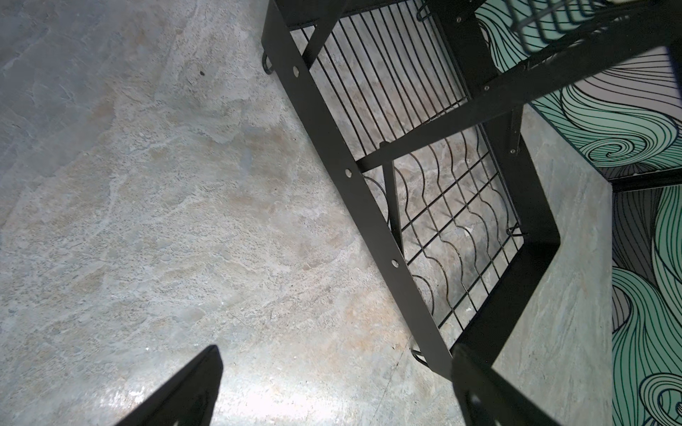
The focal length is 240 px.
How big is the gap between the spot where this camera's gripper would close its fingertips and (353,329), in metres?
0.19

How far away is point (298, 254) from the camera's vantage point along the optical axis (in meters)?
0.25

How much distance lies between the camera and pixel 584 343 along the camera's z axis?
0.51 metres

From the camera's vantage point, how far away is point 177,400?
67 millimetres

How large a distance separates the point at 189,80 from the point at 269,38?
8.2cm

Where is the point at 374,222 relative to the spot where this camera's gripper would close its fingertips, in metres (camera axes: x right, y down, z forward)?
(0.037, -0.045, 0.139)

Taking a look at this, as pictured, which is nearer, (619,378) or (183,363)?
(183,363)

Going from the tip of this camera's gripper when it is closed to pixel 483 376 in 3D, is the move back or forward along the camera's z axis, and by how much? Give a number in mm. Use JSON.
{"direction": "back", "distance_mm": 19}

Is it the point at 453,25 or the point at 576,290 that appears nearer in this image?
the point at 453,25

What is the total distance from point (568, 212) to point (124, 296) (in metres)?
0.77

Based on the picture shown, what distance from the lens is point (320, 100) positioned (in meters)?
0.20

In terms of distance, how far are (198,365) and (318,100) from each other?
190 millimetres

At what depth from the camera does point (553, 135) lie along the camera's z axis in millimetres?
536

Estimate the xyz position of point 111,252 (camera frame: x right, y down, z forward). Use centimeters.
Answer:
(-17.7, 2.7, 18.7)

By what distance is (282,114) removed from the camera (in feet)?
0.84

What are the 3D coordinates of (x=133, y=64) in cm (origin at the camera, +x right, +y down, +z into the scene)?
(-17.4, -12.2, 20.4)

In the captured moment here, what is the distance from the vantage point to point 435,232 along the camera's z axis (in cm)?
32.8

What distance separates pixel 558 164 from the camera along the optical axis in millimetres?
530

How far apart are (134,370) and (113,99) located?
0.20 m

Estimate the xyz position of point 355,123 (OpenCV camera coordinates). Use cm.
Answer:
(2.3, -10.6, 29.1)

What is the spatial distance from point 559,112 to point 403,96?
0.48 meters

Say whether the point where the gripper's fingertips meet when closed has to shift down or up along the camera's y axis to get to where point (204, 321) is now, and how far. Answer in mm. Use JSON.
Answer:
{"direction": "down", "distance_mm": 36}

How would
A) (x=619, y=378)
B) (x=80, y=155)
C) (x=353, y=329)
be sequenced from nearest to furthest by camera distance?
(x=80, y=155), (x=353, y=329), (x=619, y=378)

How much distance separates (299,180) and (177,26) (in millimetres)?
172

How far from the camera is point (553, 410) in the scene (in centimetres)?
43.6

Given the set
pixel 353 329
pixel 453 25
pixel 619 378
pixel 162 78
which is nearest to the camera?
pixel 162 78
